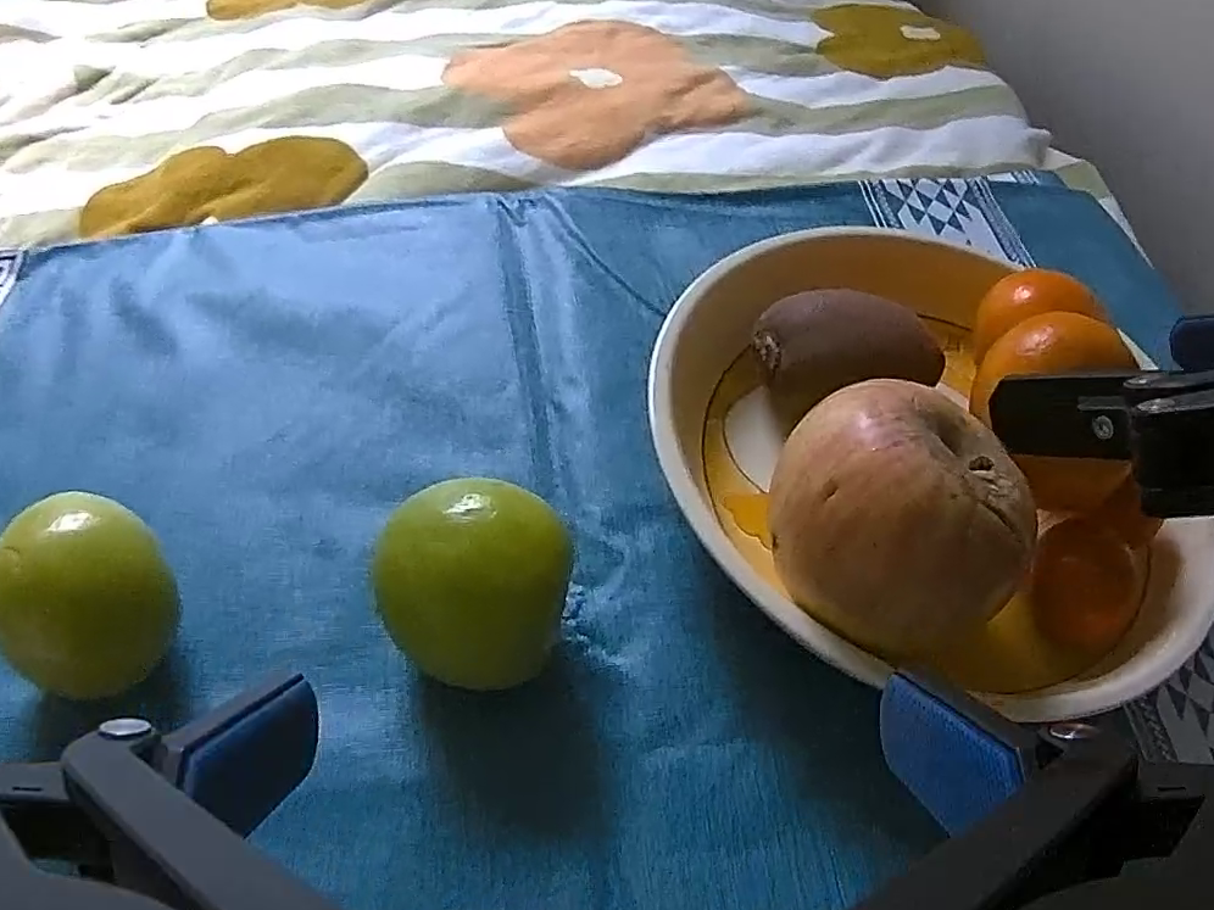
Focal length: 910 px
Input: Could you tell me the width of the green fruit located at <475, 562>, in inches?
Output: 1.9 in
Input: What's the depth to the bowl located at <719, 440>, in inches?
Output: 11.6 in
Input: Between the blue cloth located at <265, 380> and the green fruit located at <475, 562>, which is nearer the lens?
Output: the green fruit
